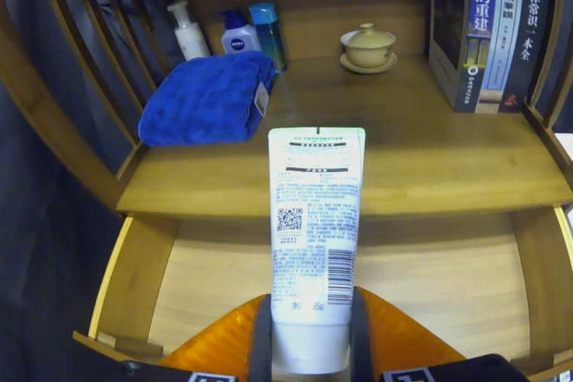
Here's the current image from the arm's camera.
### Quick one: is the white tube under 6 cm wide?
yes

### depth of the blue towel
(Unit: centimeters) Tell me briefly.
Somewhere near 35.4 cm.

### Of the open drawer and the white tube, which sits deeper in the scene? Answer in a sentence.
The open drawer, it's more distant.

